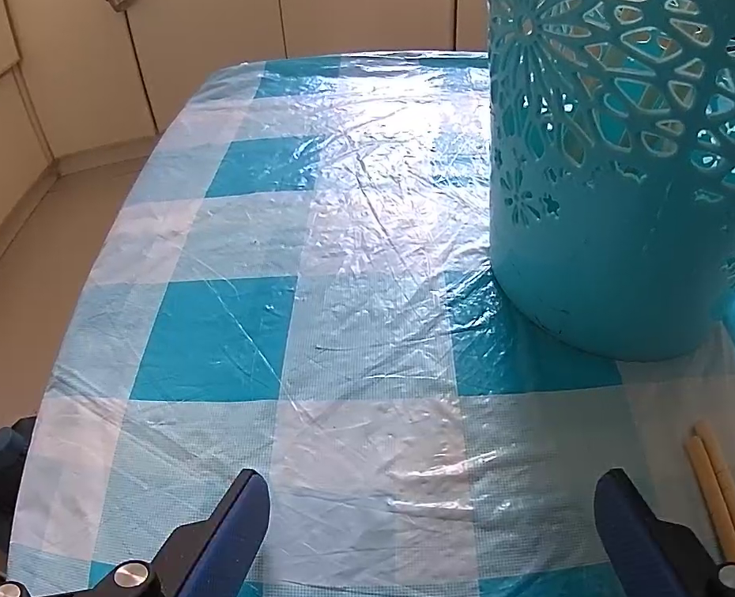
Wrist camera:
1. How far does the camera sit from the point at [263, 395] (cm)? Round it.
15 centimetres
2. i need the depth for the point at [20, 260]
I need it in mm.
980 millimetres
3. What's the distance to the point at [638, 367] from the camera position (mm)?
145 millimetres
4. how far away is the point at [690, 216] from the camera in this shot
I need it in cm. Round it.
10 centimetres
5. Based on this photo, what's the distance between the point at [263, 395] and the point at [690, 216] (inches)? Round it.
5 inches
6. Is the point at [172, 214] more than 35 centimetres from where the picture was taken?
No
